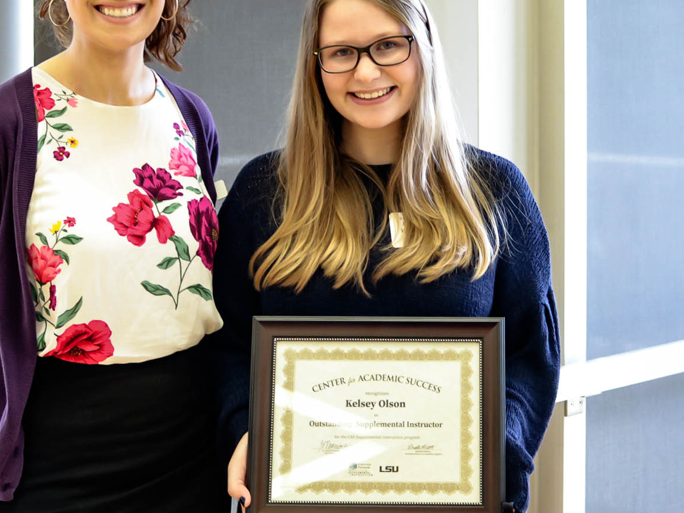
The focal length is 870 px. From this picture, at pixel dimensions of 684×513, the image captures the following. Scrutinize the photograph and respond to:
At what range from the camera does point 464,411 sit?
1180mm

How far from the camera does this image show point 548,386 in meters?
1.32

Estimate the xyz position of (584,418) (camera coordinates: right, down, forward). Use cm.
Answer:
(51, 34, 188)

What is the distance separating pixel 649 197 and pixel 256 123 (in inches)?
36.0

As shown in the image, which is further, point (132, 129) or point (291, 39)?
point (291, 39)

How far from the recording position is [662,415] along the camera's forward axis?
2096 mm

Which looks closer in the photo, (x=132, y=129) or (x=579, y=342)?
(x=132, y=129)

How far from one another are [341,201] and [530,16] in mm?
700

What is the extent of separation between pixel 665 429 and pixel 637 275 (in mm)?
398

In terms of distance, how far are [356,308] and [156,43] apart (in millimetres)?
609

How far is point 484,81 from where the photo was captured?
1.64 metres

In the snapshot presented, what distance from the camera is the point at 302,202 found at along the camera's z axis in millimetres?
1299

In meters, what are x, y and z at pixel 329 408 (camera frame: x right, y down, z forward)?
(-0.02, 0.20, 1.18)

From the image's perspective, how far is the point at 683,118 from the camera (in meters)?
2.06

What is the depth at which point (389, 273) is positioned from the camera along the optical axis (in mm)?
1258

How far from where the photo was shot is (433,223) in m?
1.27

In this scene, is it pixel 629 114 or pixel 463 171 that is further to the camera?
pixel 629 114

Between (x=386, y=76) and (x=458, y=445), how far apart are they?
0.53 metres

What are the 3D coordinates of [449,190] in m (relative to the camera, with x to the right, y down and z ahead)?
(0.16, -0.10, 1.31)

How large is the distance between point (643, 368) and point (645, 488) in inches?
12.3

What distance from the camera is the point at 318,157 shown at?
1319mm
